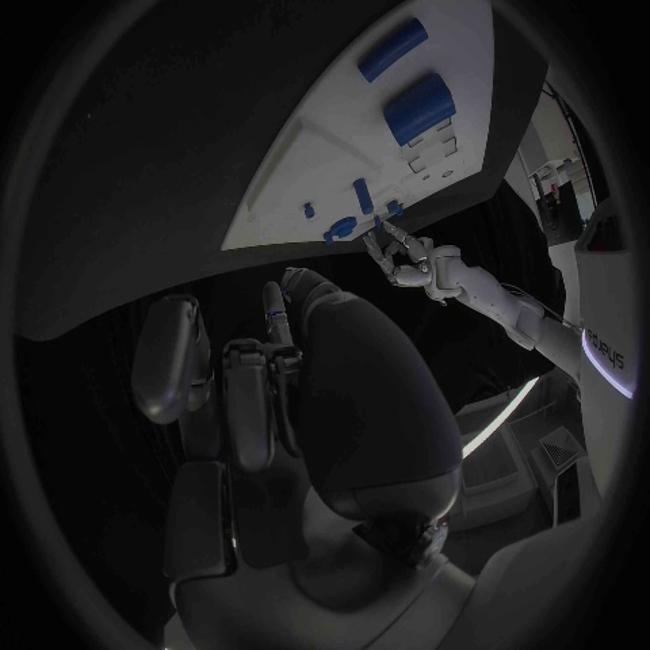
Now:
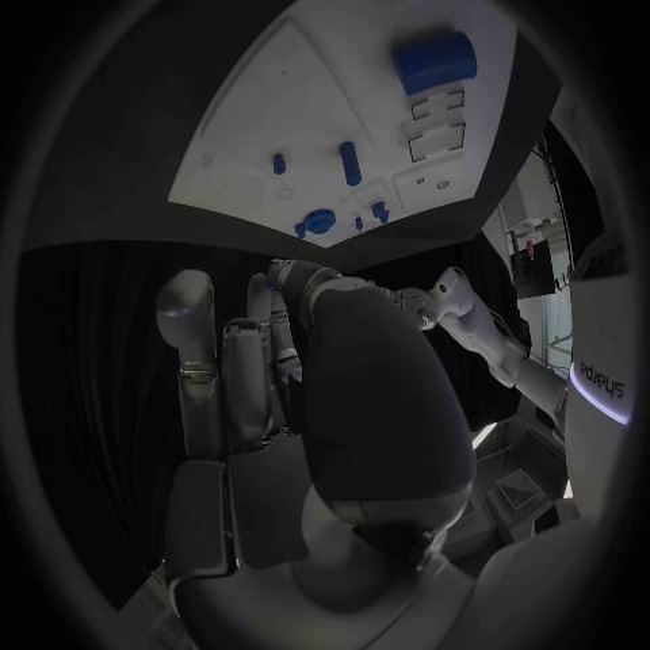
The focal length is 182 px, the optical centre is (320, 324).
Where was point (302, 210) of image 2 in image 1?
[328, 223]
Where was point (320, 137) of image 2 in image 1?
[337, 183]
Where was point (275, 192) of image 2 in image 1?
[305, 221]
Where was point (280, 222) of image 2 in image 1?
[310, 236]
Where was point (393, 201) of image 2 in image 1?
[404, 195]
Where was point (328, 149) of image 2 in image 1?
[344, 187]
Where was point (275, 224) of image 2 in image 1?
[307, 238]
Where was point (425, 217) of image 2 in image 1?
[438, 196]
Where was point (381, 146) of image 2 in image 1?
[386, 167]
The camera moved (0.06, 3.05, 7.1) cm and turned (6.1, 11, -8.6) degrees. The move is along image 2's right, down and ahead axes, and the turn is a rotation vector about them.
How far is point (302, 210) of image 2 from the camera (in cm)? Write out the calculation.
Match in image 1: (328, 223)
Lens distortion: too large to triangulate
Depth by eye ~ 28.2 cm
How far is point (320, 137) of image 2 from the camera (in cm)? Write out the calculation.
Match in image 1: (337, 183)
Lens distortion: too large to triangulate
Depth by eye ~ 14.0 cm
